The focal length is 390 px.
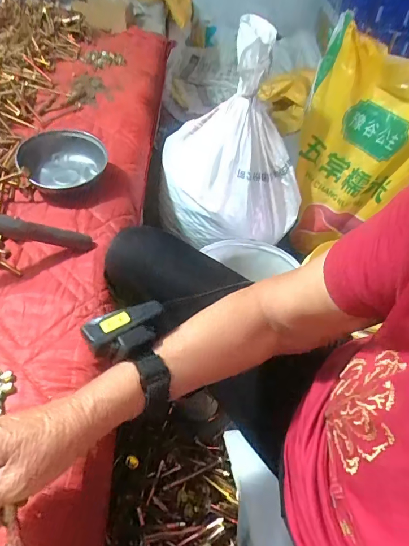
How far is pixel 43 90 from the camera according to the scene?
0.902 metres

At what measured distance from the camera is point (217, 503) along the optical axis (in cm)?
57.6

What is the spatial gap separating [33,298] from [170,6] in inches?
74.04

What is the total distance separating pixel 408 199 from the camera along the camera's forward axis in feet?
0.858

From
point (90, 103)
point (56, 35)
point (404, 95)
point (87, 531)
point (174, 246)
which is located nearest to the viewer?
point (87, 531)

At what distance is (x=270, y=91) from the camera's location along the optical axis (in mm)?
1712

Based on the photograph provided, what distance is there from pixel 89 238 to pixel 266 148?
1.415 ft

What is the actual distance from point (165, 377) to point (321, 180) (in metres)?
0.707

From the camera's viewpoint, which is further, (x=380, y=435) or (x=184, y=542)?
(x=184, y=542)

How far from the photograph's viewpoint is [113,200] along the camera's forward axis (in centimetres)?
61.8

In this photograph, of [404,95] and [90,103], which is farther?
[90,103]

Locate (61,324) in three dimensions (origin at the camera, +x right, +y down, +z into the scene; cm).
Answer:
(-17.3, 6.2, 46.8)

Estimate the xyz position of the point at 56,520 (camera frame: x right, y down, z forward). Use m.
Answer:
(-0.131, 0.218, 0.342)

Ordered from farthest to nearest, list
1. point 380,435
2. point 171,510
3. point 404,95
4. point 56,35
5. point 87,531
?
point 56,35 > point 404,95 > point 171,510 > point 87,531 > point 380,435

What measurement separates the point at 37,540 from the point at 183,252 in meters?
0.327

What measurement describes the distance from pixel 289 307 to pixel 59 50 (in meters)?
1.100

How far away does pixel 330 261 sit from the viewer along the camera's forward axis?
0.313 meters

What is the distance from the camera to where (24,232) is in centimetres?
49.5

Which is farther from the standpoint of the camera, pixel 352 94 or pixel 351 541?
pixel 352 94

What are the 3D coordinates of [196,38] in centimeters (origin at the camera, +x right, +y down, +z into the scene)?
(-4.2, -127.5, 211.3)

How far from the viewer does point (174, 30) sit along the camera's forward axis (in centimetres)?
190.9

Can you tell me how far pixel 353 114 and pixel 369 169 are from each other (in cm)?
12.8

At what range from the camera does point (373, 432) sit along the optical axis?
278 mm
